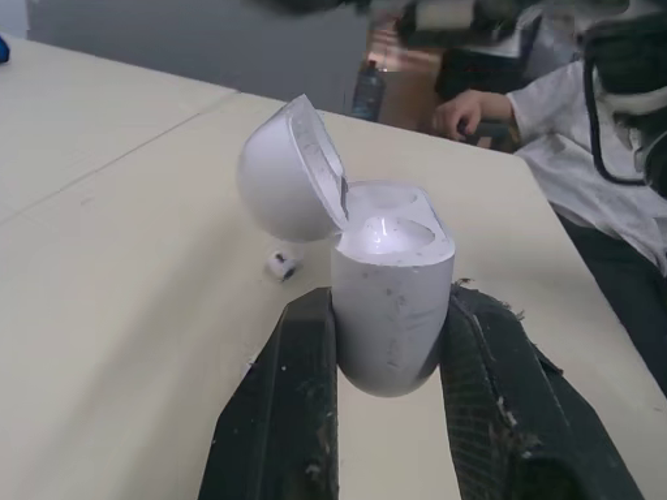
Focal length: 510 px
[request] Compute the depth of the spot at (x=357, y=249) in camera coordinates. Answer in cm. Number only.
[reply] 8.1
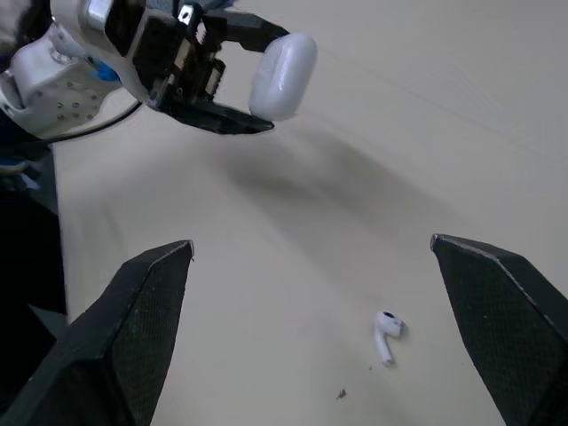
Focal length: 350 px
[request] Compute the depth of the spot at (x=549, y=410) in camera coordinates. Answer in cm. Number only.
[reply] 6.0
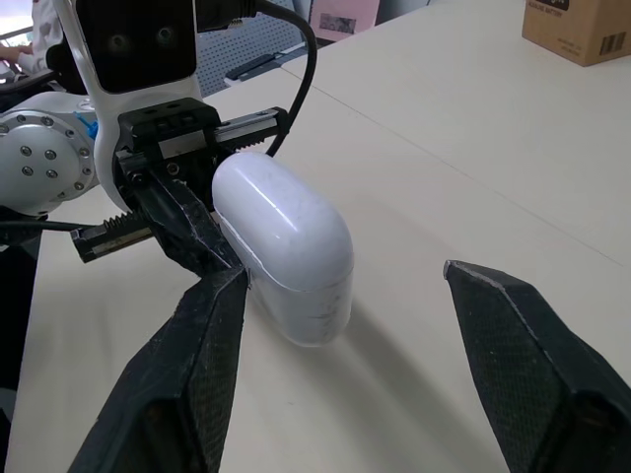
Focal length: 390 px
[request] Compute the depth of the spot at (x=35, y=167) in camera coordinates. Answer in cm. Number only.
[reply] 21.8
